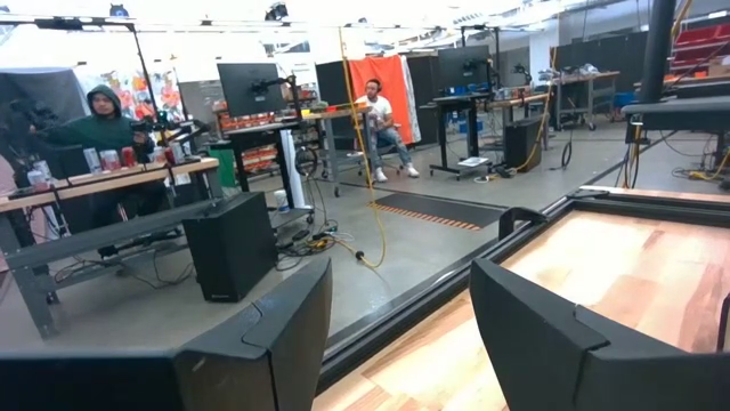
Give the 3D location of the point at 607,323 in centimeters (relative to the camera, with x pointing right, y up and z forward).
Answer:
(4.3, -2.1, 6.6)

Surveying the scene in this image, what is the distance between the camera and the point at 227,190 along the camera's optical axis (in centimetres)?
324.4

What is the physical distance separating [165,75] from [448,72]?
2736 mm

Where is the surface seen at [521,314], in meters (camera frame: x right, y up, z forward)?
(0.032, -0.022, 0.077)

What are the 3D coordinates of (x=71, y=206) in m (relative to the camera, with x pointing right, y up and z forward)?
(-1.967, 0.021, 2.420)

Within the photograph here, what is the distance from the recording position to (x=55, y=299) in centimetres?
273.1

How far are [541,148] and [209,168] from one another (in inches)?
135.19

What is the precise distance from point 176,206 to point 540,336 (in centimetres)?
293.2

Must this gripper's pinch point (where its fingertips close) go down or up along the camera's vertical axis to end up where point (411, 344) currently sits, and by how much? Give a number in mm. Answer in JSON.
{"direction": "down", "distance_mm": 125}

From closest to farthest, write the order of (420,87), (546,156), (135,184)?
(135,184) < (546,156) < (420,87)

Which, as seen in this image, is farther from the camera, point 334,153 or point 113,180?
point 334,153

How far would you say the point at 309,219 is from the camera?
11.480 feet

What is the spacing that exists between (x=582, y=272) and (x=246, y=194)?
2477 mm

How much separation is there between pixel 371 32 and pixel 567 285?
17.848 feet

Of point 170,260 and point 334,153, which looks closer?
point 170,260

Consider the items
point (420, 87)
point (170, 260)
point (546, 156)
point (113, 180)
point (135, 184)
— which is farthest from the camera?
point (420, 87)

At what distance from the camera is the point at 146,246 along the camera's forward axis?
9.689 feet

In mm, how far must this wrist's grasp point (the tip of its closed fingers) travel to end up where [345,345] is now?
300

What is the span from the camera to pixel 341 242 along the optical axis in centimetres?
294.8

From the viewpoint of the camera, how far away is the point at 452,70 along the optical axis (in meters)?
3.510

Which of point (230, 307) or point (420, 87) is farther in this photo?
point (420, 87)

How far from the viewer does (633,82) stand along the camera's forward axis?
171.80 inches

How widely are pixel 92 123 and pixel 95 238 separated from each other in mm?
741

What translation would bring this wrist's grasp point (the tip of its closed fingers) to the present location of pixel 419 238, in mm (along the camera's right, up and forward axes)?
(374, -198, 2681)

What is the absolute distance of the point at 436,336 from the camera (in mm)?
400

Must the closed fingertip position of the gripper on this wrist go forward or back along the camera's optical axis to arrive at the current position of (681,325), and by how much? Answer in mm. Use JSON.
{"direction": "forward", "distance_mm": 243}

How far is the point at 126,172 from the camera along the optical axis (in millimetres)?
2328
